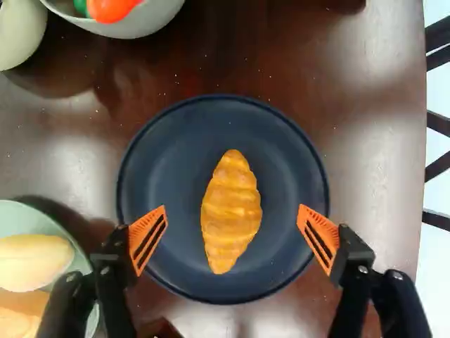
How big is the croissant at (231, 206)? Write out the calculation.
Actual size ~ 13.6 cm
Endpoints: (231, 150), (231, 268)
Apparent size = 268 - 150 = 118 px
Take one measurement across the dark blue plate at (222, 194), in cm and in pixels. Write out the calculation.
Actual size ~ 25.6 cm
Endpoints: (174, 105), (275, 291)
Apparent size = sqrt((275 - 174)**2 + (291 - 105)**2) = 212 px
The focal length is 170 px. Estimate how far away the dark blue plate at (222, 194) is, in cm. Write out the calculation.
Distance from the camera = focal length * actual size / apparent size = 170 * 25.6 / 212 = 20.5 cm
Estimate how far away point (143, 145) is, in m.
0.197
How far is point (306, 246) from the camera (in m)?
0.203
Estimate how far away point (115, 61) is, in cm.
19.8
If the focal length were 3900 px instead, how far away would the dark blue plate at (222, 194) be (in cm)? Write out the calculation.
Distance from the camera = focal length * actual size / apparent size = 3900 * 25.6 / 212 = 470.9 cm
